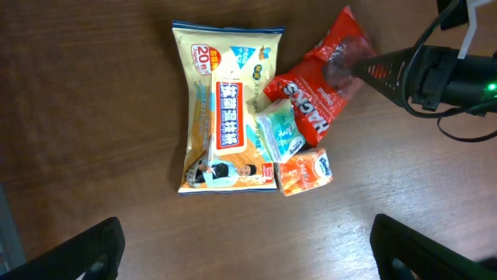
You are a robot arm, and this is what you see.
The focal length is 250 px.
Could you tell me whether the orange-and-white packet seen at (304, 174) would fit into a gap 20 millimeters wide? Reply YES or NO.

NO.

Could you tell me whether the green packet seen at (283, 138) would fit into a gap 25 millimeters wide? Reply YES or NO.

NO.

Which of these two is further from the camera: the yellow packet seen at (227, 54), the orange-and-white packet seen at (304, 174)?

The orange-and-white packet.

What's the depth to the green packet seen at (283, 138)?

322 millimeters.

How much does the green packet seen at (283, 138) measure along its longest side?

72 millimeters.

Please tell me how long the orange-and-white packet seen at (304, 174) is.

77 millimeters.

